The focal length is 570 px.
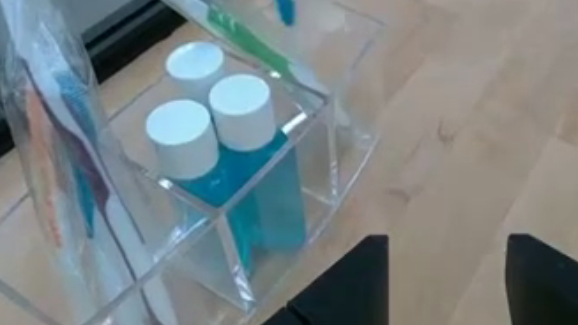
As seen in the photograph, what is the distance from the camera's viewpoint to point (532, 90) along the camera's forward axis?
1.089ft

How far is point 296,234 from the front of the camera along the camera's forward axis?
27.1cm

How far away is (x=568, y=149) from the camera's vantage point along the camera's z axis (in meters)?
0.301

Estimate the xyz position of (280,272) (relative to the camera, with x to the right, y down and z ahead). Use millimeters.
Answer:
(-3, 52, 275)

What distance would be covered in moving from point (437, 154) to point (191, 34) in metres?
0.188

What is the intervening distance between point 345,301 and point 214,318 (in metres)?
0.197

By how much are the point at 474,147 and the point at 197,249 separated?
0.555 feet

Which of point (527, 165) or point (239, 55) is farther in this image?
point (527, 165)

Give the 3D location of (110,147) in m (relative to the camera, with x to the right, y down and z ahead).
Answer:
(-0.056, -0.005, 0.196)

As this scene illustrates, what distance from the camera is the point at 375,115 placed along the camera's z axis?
33.3cm

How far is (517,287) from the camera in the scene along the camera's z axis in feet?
0.306

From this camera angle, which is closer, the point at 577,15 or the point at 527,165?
the point at 527,165

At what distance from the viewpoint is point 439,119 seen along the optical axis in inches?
12.85

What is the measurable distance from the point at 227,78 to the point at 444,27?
21.3cm

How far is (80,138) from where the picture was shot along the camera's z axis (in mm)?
189

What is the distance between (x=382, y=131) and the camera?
0.325 m

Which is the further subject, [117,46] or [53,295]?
[117,46]

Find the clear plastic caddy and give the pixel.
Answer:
(175,228)
